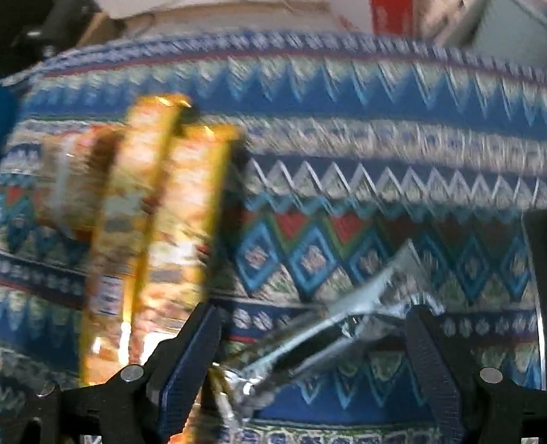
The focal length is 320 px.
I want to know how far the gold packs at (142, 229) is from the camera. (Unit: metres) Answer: 0.187 m.
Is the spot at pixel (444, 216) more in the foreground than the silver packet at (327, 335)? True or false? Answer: False.
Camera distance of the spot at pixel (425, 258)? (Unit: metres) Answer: 0.190 m.
